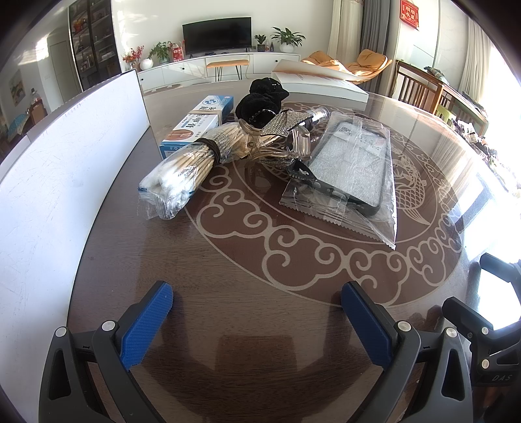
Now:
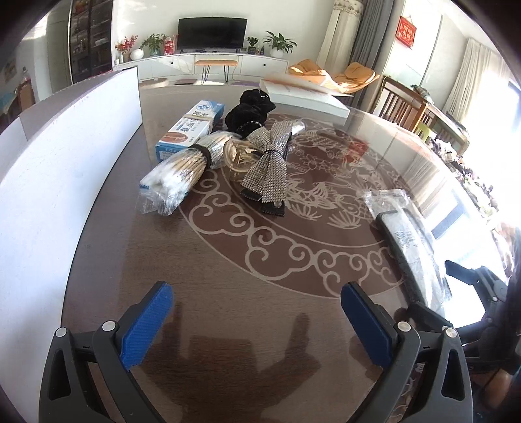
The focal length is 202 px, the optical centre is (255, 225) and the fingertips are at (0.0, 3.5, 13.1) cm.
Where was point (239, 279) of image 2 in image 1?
[255, 290]
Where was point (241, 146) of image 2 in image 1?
[253, 137]
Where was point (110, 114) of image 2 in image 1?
[108, 119]
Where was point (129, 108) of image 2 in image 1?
[132, 111]
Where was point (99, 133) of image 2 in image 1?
[99, 139]
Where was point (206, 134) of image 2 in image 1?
[213, 128]
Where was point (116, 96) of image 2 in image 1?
[115, 100]
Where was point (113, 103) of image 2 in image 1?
[110, 108]
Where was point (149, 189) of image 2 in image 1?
[148, 191]
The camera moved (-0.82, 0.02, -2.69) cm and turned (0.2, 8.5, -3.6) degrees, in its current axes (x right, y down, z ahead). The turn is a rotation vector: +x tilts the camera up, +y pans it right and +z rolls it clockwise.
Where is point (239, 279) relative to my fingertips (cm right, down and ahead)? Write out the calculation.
Same point in image 1: (255, 290)
Lens distortion: small
Without the rotation = (255, 290) rotated by (-0.2, -8.5, 3.6) degrees = (221, 291)
Disparity in x = 221 - 239 = -18 px
Pixels from centre = 221 - 255 = -34 px
Depth = (focal length * move right - pixels from centre * move ahead) / disparity = (202 * (-0.82) - (-34) * (-2.69)) / (-18) = (-165.64 - 91.46) / (-18) = -257.1 / (-18) = 14.3 cm
Right of the camera = (x - centre x) * depth / focal length = (239 - 255) * 14.3 / 202 = -1.1 cm
Down from the camera = (y - centre y) * depth / focal length = (279 - 225) * 14.3 / 202 = 3.8 cm
From the fingertips = (right, down, depth) - fingertips = (-1.1, 3.8, 14.3) - (0.0, 3.5, 13.1) = (-1.1, 0.3, 1.2) cm
Between the fingers? maybe
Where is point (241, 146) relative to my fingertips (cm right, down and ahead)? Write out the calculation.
Same point in image 1: (253, 137)
Lens distortion: too large to triangulate
Depth by eye ≈ 20.0 cm
Right of the camera ≈ -1.5 cm
Down from the camera ≈ -8.3 cm
From the fingertips = (right, down, depth) - fingertips = (-1.5, -8.3, 20.0) - (0.0, 3.5, 13.1) = (-1.5, -11.8, 6.9) cm
Between the fingers? no
